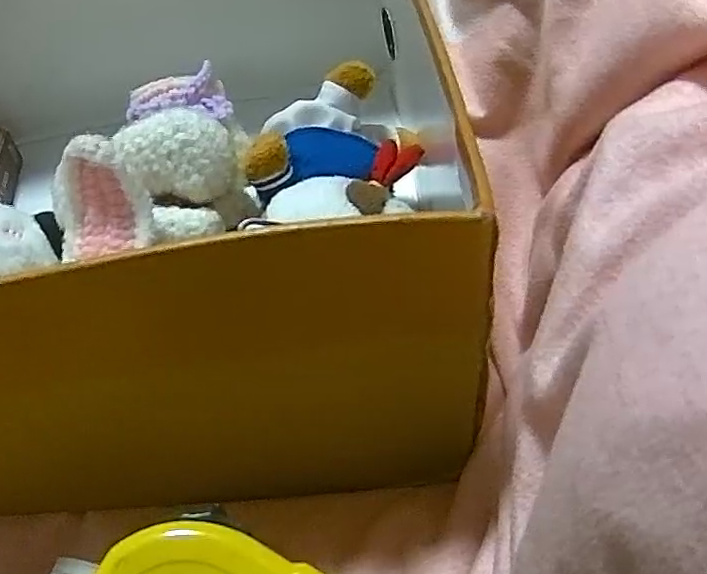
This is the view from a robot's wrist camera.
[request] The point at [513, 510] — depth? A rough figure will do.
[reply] About 0.16 meters.
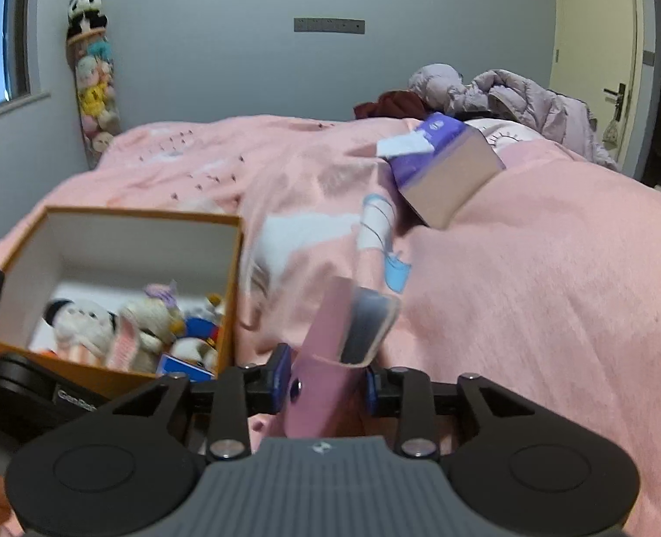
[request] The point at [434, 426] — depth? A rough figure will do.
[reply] About 0.06 meters.
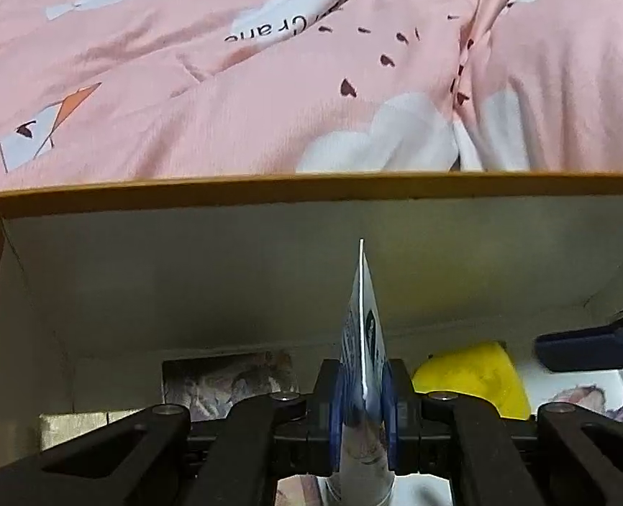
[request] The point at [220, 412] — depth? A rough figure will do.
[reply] About 0.21 meters.
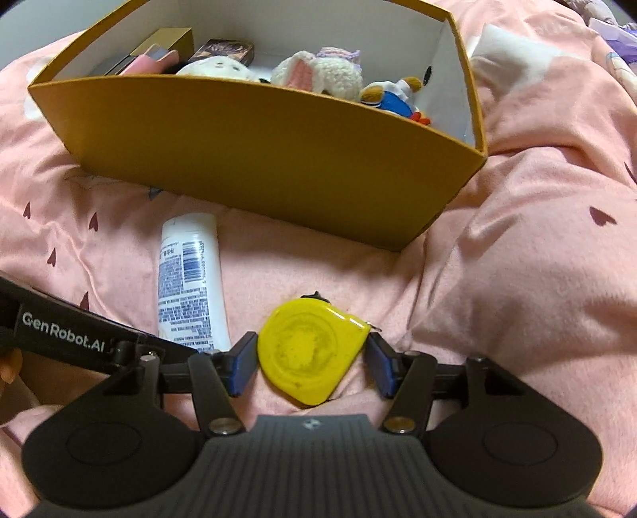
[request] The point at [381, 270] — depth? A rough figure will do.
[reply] About 0.19 meters.
